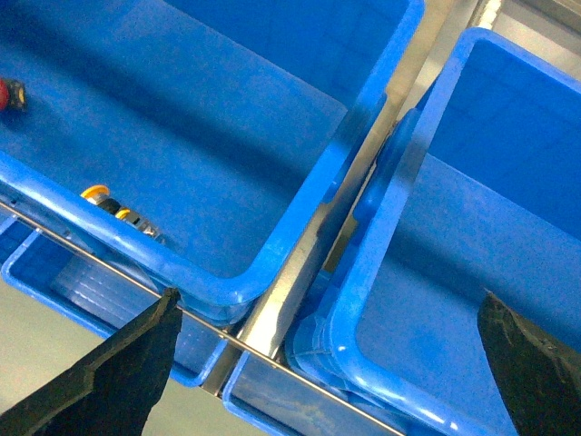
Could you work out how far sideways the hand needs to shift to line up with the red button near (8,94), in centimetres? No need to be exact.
30 cm to the left
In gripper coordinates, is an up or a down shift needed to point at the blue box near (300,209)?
down
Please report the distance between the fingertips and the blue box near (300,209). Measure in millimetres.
116 mm
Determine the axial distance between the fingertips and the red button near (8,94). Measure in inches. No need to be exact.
12 in
